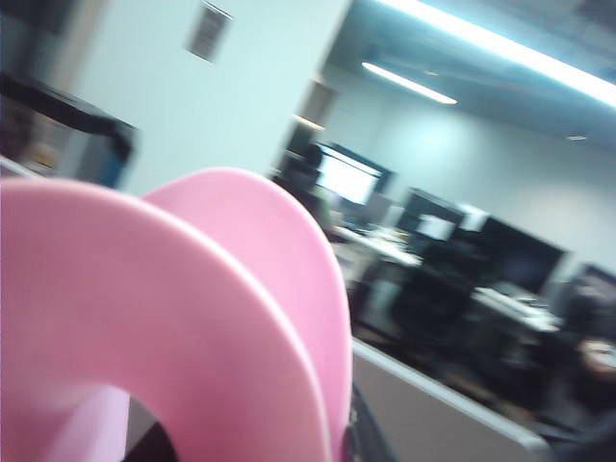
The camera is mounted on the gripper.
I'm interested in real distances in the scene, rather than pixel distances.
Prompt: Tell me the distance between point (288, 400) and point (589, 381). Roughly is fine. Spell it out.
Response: Three hundred twenty-one centimetres.

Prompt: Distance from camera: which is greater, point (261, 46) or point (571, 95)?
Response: Point (571, 95).

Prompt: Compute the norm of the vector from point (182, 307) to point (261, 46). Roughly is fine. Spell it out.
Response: Two hundred eighteen centimetres.

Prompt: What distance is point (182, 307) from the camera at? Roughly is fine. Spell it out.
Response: Seven centimetres.

